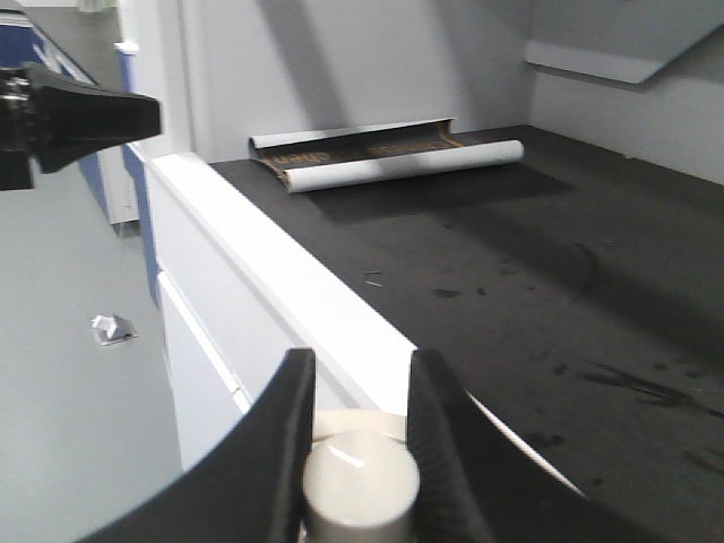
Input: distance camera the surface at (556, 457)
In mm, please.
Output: about 371 mm
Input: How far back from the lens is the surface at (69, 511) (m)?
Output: about 1.253 m
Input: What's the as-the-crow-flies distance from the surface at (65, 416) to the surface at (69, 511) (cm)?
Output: about 33.0 cm
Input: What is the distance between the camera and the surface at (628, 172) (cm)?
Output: about 94.8 cm
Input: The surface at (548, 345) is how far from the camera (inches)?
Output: about 19.1 in
